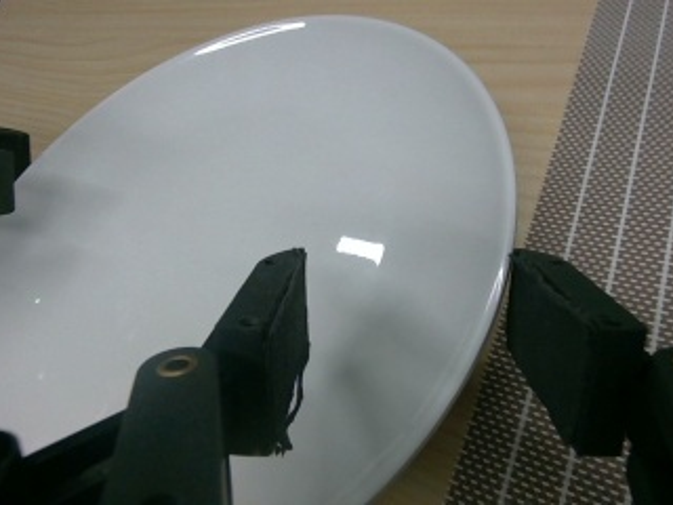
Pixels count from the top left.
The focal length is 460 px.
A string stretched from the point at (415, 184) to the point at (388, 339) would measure 5.3 centimetres.
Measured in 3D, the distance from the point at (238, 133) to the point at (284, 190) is 4.1 centimetres.
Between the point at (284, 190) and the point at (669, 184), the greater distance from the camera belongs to the point at (284, 190).
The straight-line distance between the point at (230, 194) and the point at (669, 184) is 15.7 centimetres.
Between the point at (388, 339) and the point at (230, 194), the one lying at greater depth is the point at (230, 194).
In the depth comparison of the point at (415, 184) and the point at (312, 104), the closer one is the point at (415, 184).
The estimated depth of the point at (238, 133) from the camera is 20.1 centimetres.
